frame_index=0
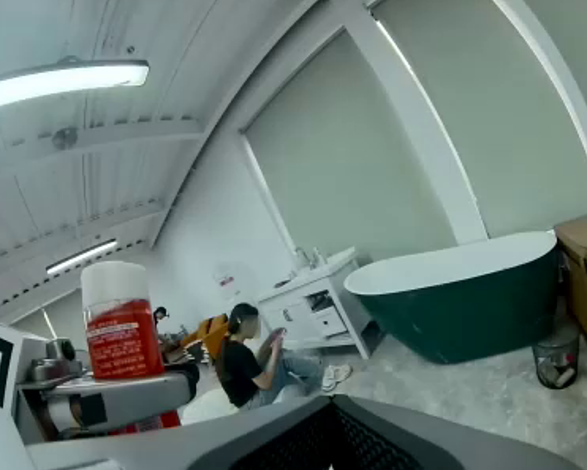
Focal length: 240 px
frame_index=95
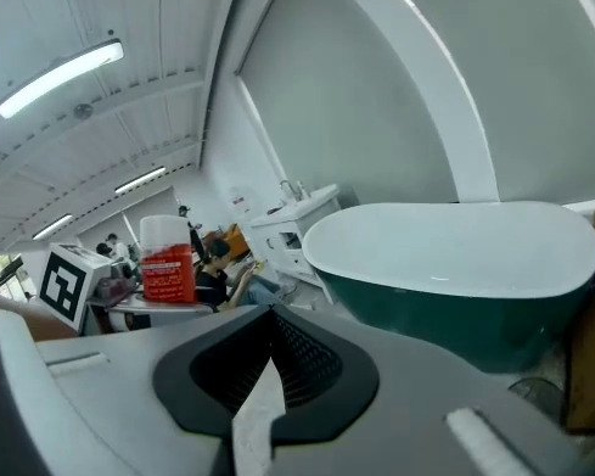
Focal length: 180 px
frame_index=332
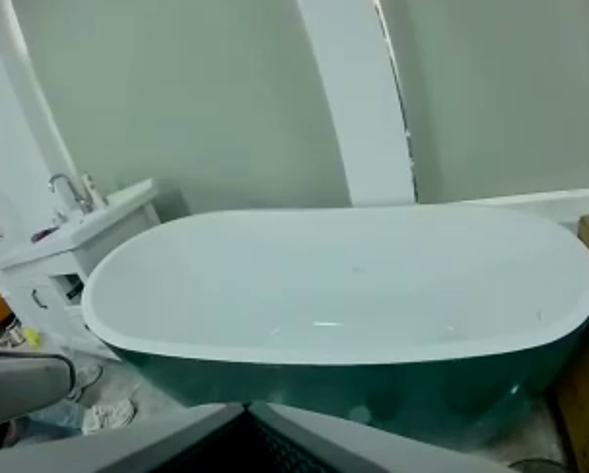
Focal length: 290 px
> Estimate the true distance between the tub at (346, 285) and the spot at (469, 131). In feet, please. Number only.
2.1
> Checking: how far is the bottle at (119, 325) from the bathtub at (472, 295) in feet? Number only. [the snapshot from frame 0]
4.0
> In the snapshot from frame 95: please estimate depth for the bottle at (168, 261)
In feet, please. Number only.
0.5
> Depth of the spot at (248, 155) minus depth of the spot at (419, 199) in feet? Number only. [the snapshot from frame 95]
3.6
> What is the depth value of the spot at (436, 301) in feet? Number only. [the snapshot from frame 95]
1.5
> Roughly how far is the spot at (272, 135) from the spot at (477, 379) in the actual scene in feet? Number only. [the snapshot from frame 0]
8.5
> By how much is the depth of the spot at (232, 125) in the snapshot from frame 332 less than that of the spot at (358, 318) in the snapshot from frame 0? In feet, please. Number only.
2.1
